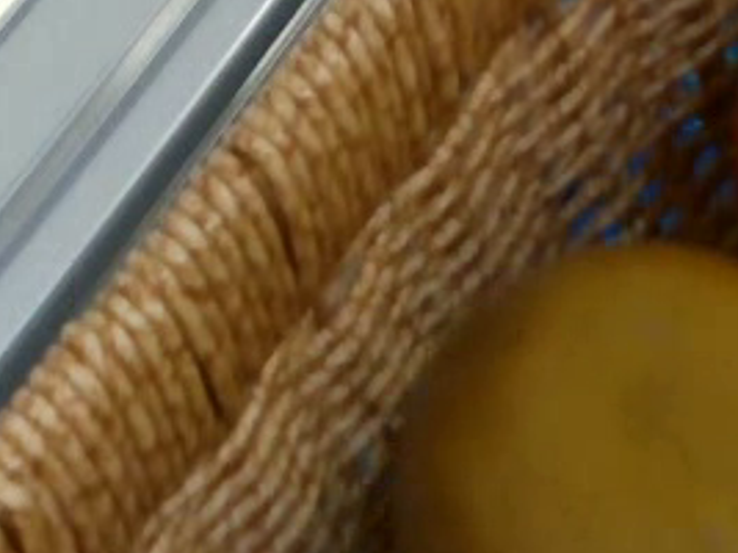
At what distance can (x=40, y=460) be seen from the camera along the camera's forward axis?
0.532 feet

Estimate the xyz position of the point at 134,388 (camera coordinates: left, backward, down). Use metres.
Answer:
(0.024, -0.170, 0.011)

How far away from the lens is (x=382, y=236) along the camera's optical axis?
196 millimetres

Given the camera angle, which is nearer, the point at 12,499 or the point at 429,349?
the point at 12,499

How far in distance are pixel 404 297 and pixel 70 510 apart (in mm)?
53

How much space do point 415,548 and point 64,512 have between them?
37mm

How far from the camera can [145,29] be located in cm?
32.5

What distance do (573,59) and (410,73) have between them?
0.031 meters

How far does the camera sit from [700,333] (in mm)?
174

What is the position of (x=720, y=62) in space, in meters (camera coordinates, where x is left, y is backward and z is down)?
(-0.047, -0.226, -0.029)

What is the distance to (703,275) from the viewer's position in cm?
18.0

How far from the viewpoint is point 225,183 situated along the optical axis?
17.5 centimetres

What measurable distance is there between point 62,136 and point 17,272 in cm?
2.9

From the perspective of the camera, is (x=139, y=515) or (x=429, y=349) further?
(x=429, y=349)

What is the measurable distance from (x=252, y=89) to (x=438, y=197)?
0.129 meters

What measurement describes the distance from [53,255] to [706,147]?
4.93 inches

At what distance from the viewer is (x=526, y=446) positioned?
0.170 m

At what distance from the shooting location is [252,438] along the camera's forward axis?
0.616 feet

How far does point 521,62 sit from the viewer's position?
204 mm

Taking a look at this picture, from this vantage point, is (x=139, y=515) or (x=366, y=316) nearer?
(x=139, y=515)

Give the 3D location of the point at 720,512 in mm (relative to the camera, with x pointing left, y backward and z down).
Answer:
(-35, -163, 23)
